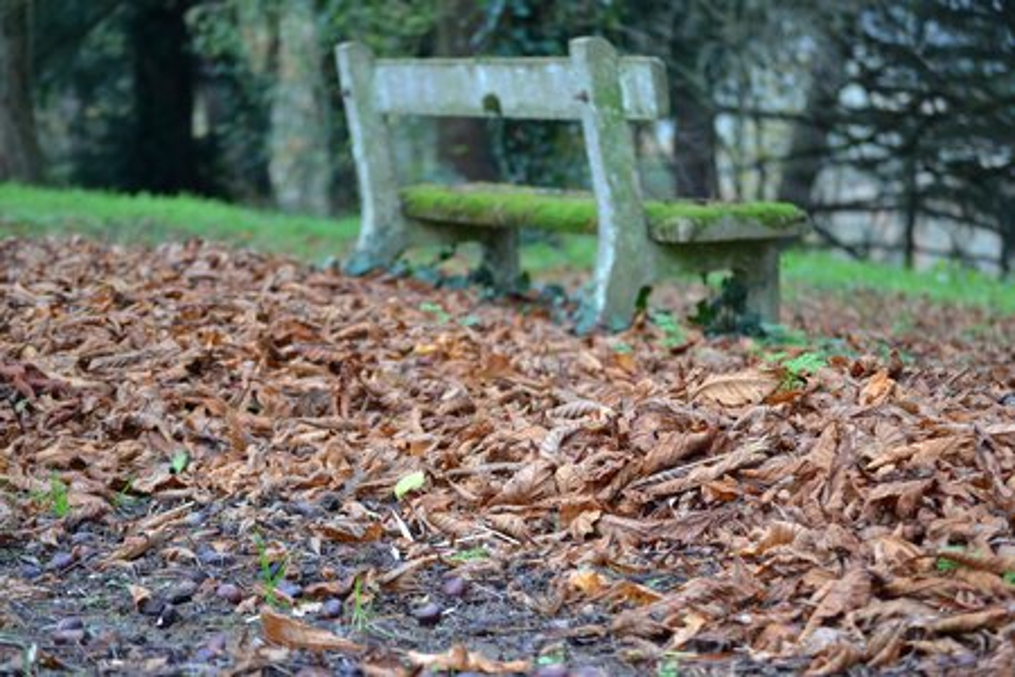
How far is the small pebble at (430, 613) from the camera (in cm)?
349.6
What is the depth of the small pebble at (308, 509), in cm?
428.5
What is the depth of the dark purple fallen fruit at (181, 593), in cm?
368.0
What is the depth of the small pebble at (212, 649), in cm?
327.5
